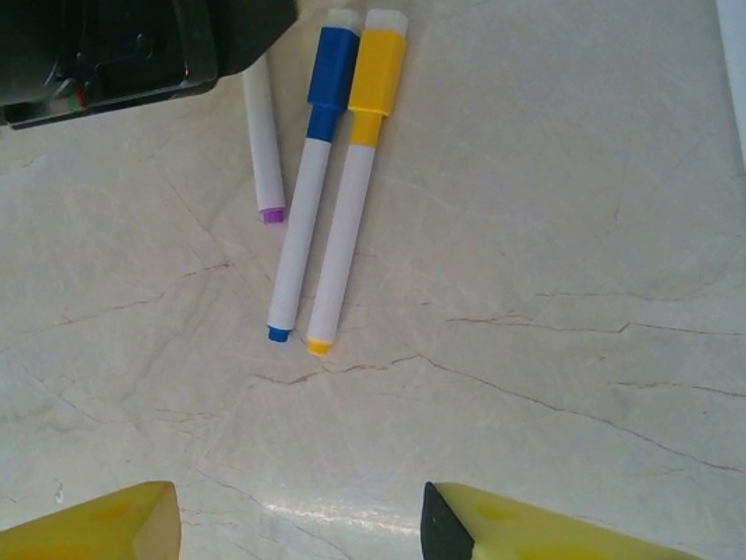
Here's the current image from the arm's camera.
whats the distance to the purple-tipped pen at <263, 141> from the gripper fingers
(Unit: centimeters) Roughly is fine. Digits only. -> 14
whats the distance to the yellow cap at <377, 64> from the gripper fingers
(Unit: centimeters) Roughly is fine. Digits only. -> 14
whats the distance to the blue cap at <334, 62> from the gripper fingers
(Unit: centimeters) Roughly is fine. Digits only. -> 14
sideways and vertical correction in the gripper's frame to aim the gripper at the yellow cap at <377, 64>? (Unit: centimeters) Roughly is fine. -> 2 right; 6 up
